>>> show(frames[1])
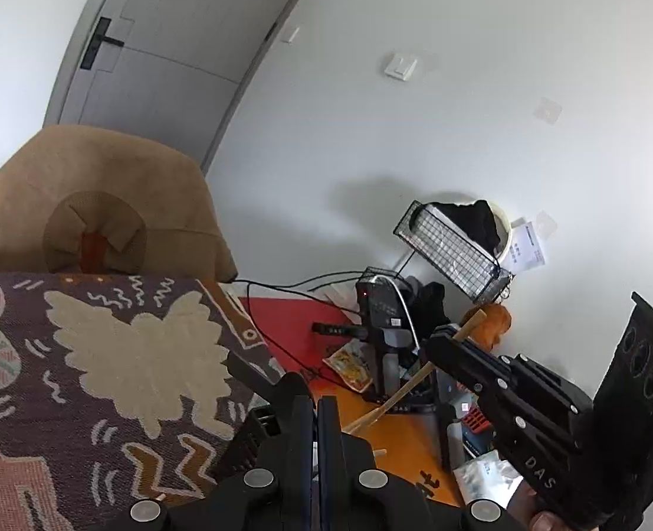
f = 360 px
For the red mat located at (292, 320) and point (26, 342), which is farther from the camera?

That would be the red mat located at (292, 320).

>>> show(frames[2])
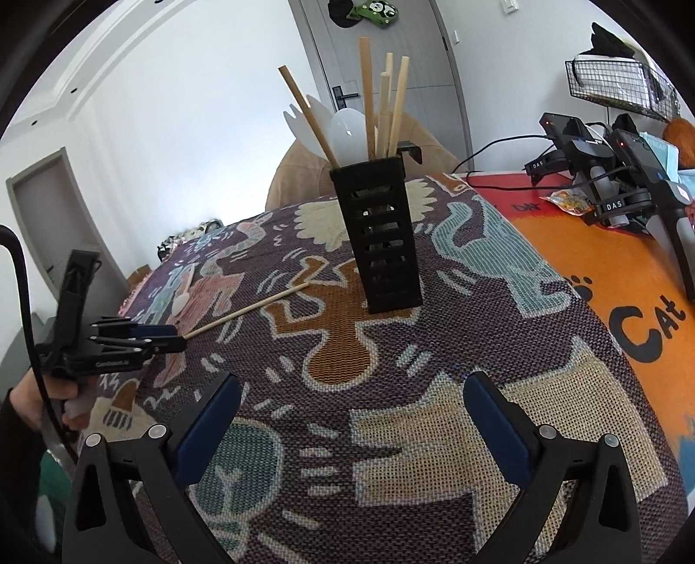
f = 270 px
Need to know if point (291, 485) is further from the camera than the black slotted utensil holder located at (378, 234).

no

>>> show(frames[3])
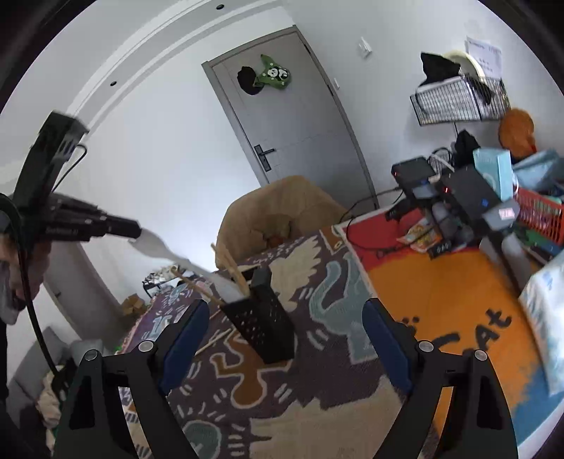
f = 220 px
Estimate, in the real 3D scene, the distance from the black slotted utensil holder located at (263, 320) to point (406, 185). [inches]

Estimated: 13.7 inches.

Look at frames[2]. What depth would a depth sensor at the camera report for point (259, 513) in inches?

Roughly 4.5 inches from the viewpoint.

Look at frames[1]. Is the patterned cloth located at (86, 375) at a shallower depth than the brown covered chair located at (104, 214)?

yes

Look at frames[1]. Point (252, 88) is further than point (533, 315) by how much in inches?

by 33.6 inches

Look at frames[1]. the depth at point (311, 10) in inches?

Around 53.1 inches.

